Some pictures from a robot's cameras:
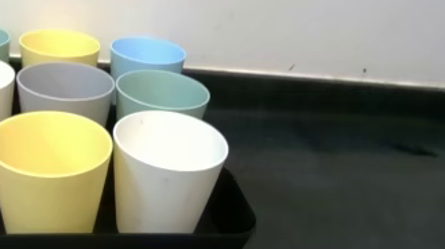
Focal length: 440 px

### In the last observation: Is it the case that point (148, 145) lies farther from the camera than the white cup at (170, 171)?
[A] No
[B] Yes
B

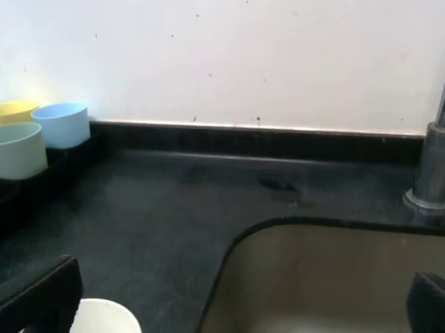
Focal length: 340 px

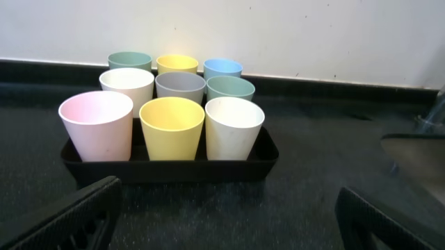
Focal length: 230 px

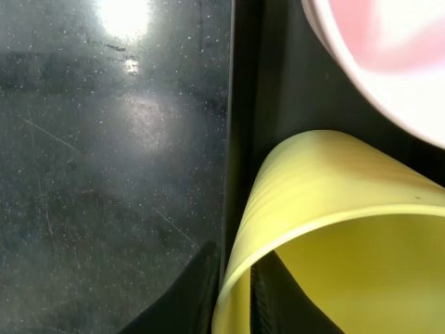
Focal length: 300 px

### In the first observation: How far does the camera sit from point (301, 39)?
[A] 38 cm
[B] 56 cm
B

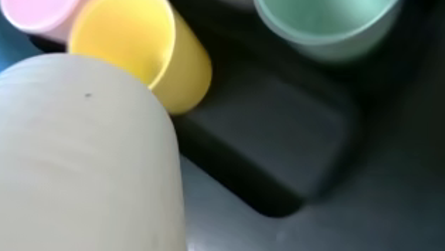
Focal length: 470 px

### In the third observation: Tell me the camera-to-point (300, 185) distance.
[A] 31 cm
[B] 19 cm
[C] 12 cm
A

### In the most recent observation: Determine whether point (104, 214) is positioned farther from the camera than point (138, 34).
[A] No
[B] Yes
A

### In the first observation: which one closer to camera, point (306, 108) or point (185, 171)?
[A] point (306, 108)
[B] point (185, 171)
B

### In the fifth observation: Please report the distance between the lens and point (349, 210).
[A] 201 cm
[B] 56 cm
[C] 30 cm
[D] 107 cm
C

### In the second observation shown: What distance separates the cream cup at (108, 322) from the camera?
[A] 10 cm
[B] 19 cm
B

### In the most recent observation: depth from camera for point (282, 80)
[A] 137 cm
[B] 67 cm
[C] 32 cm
C

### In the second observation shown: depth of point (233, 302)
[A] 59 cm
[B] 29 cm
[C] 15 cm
B

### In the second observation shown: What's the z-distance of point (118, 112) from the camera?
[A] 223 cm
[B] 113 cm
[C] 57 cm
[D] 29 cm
C

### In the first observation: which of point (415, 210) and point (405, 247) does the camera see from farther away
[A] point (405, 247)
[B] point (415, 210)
B

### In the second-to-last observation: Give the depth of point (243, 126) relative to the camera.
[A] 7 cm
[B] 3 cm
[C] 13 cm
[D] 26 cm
C

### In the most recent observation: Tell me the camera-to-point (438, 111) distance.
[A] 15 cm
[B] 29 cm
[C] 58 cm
B

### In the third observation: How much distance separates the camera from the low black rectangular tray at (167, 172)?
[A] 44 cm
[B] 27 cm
B

